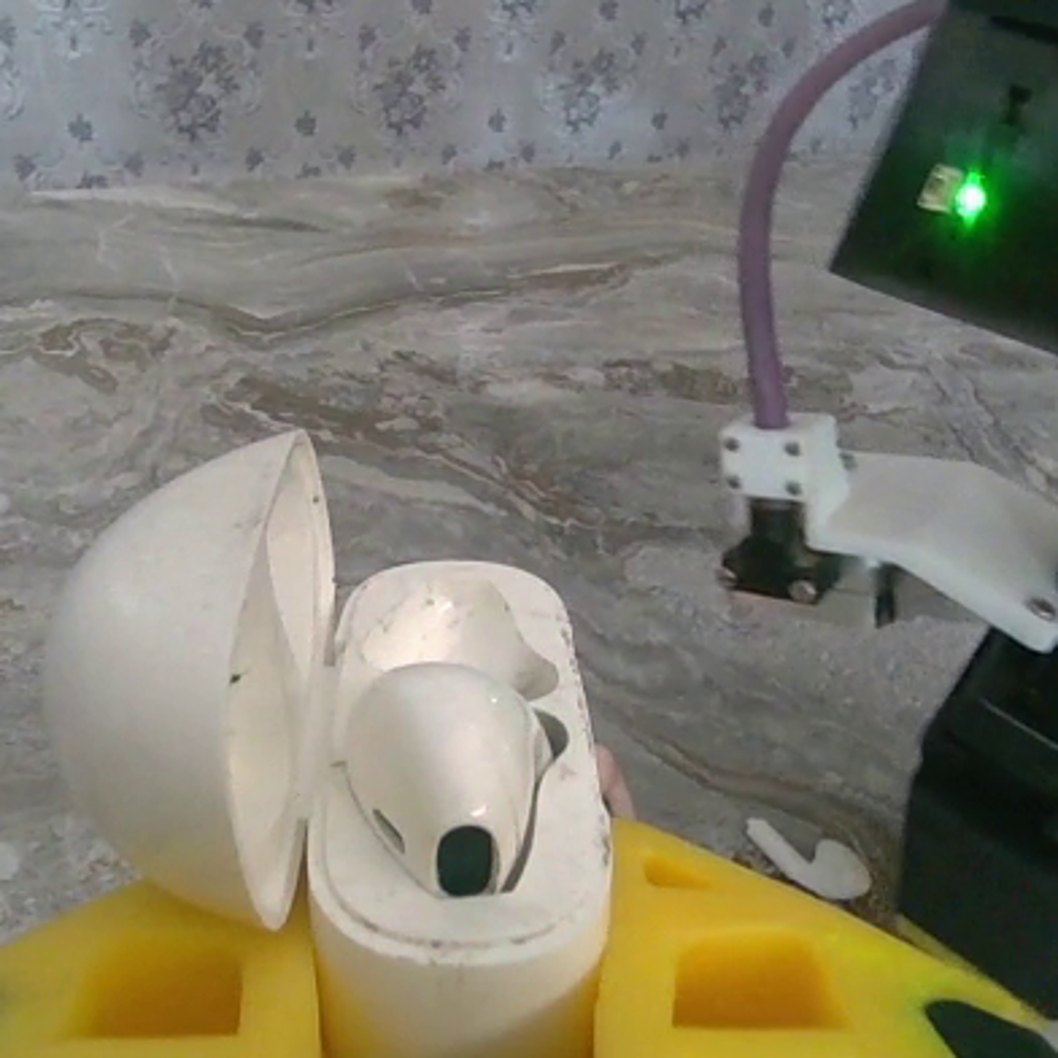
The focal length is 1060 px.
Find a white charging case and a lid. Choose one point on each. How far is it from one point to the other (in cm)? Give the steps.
White charging case: at (465, 991), depth ≈ 6.2 cm
Lid: at (182, 681), depth ≈ 6.3 cm
Offset in the image plane ≈ 2.5 cm
Depth offset = 6.3 - 6.2 = 0.1 cm
Straight-line distance = √(offset in the image plane² + depth offset²) = √(2.5² + 0.1²) = 2.5 cm
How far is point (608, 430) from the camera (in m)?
0.42
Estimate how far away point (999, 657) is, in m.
0.21
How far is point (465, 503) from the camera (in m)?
0.37
